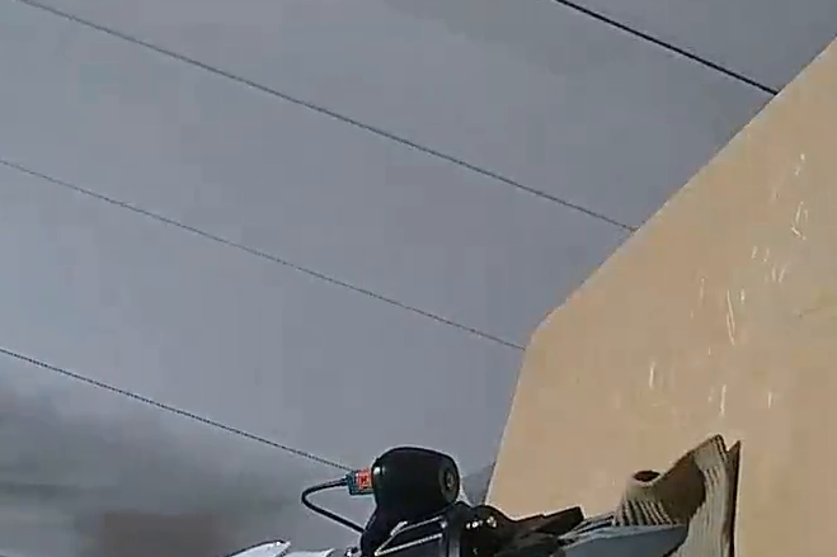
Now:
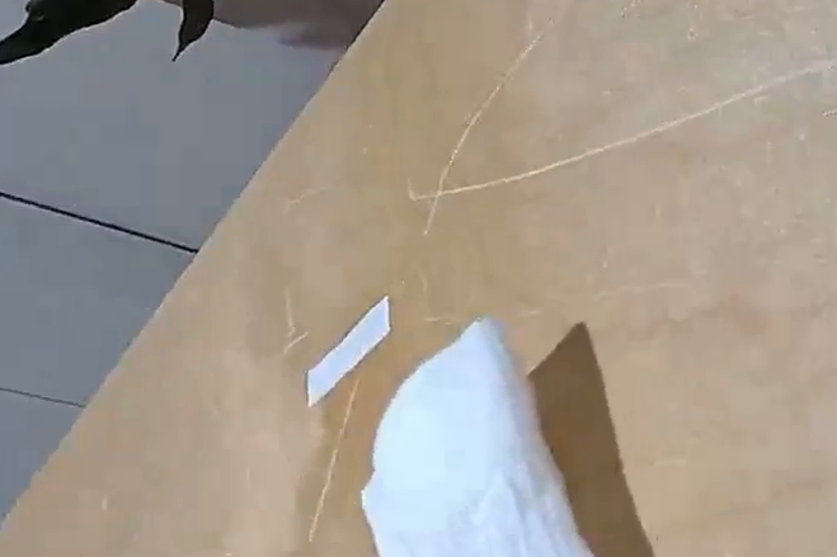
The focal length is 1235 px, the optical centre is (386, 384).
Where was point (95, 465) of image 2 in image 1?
[792, 131]
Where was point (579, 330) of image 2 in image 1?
out of view
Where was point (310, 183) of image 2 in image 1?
out of view
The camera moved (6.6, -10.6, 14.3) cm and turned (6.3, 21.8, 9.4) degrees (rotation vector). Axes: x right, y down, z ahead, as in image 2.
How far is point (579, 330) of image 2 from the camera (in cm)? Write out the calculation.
Same point in image 1: out of view, so can't triangulate
Estimated depth ~ 23.1 cm
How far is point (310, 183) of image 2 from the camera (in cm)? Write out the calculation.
Same point in image 1: out of view, so can't triangulate
Estimated depth ~ 37.0 cm
